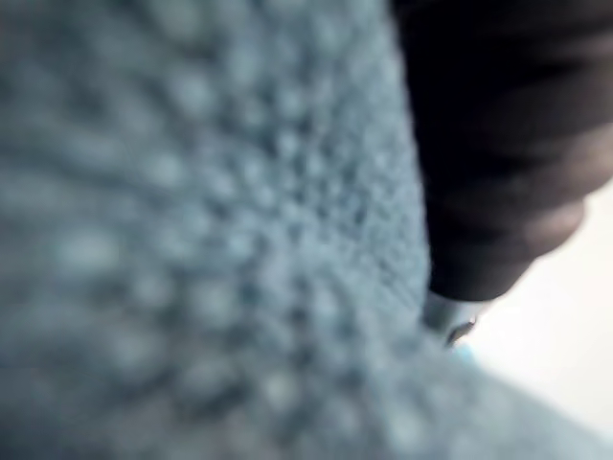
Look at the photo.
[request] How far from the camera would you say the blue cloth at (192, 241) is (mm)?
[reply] Around 44 millimeters
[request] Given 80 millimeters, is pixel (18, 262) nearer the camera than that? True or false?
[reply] True
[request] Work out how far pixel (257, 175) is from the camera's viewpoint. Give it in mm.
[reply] Around 49 millimeters
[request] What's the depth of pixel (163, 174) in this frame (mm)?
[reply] Around 41 millimeters
